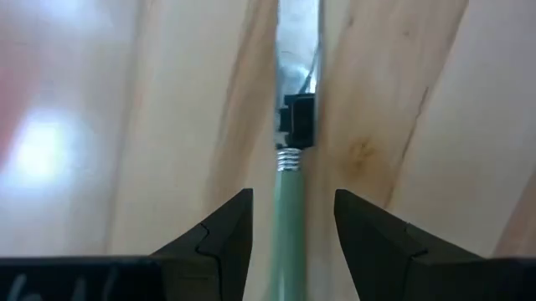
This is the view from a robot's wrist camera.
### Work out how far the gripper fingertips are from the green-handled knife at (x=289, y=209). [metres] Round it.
0.02 metres

